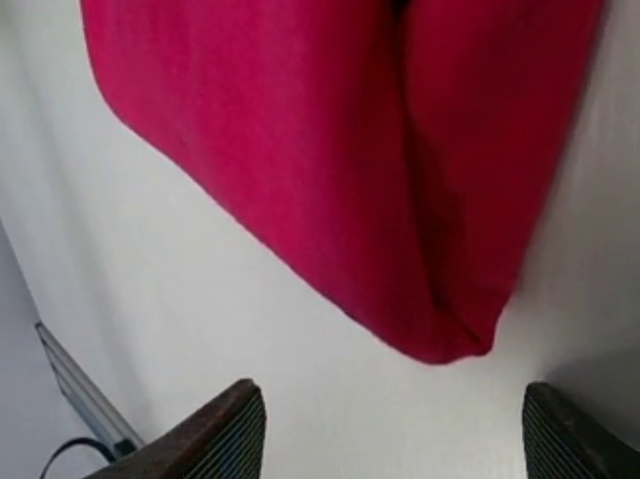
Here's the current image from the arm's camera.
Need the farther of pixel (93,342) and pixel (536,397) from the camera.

pixel (93,342)

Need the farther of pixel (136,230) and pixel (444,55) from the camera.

pixel (136,230)

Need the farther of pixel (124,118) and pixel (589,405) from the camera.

pixel (124,118)

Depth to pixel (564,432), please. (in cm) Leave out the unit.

11.3

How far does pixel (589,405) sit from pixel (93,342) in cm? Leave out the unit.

43.9

